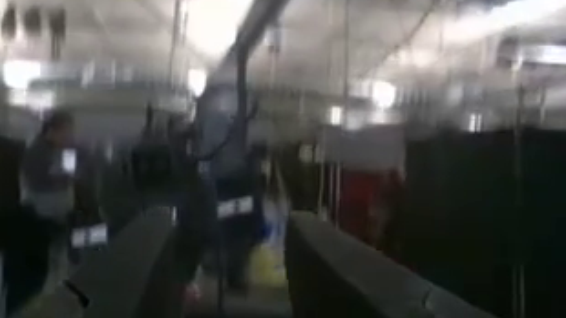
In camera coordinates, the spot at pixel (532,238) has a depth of 13 feet.
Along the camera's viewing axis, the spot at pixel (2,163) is 12 feet out.
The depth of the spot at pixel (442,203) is 15 feet.
